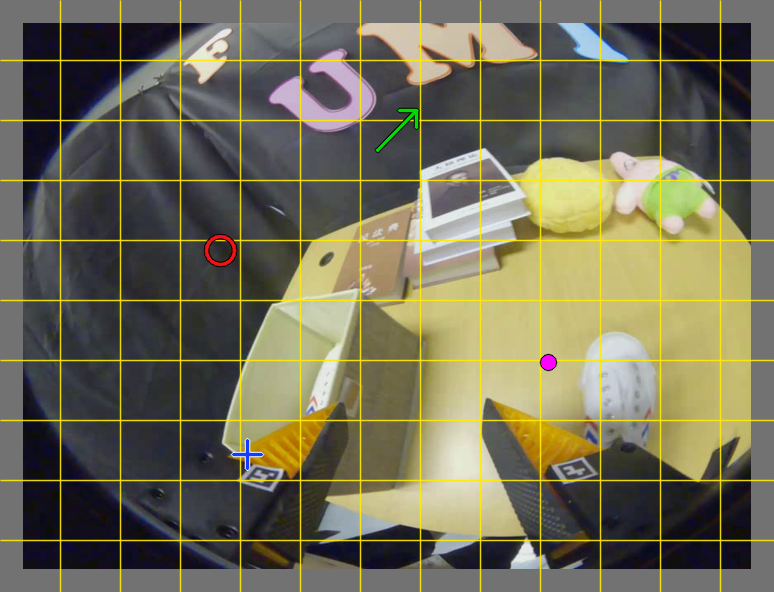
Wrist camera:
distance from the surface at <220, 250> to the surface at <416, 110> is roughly 84.2 cm
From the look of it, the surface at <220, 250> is 86.3 cm from the camera.
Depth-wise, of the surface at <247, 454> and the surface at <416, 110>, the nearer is the surface at <247, 454>.
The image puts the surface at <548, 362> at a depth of 30.4 cm.
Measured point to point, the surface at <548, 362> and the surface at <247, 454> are 35.2 cm apart.
